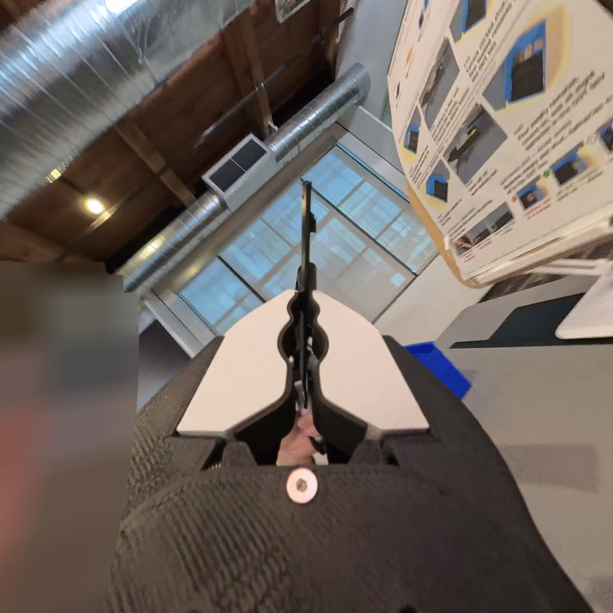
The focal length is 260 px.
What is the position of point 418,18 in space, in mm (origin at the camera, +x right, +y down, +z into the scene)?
(159, -410, 366)

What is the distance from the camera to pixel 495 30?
24.3 cm

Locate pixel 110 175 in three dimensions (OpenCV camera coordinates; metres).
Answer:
(-1.797, -1.204, 2.363)

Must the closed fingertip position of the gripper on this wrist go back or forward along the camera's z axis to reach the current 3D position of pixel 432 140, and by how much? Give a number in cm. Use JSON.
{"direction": "forward", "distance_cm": 22.8}

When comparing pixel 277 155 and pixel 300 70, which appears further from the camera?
pixel 300 70

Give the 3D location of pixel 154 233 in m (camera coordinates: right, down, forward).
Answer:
(-1.796, -0.863, 3.030)

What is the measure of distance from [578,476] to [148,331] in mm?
1854

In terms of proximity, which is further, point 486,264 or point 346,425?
point 486,264

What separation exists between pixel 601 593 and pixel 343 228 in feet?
11.292

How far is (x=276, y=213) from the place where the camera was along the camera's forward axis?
344.8 centimetres

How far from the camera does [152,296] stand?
9.884 feet

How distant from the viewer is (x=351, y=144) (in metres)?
3.493

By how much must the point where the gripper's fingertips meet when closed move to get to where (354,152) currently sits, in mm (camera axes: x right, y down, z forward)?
(650, -2077, 3326)

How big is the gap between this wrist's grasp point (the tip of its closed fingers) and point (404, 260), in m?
3.400

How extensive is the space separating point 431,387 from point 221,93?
11.251 feet

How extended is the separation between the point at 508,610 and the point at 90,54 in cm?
204.2

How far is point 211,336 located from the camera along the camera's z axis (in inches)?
123.20

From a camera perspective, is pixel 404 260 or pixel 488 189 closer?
pixel 488 189

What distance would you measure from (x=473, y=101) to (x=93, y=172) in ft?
9.778

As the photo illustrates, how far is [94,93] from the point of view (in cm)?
134.2

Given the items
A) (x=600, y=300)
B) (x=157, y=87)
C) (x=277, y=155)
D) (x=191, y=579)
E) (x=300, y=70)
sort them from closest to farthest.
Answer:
1. (x=191, y=579)
2. (x=600, y=300)
3. (x=157, y=87)
4. (x=277, y=155)
5. (x=300, y=70)

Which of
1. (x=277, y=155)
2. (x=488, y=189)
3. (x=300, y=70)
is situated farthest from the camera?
(x=300, y=70)

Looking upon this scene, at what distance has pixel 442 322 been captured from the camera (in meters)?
3.012

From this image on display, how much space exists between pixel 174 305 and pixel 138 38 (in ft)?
8.028

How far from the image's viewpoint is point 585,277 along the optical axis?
0.444m

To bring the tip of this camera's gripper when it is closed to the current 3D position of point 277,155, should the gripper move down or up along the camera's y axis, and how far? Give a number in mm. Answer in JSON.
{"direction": "up", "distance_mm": 1573}

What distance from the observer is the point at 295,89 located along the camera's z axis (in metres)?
3.223
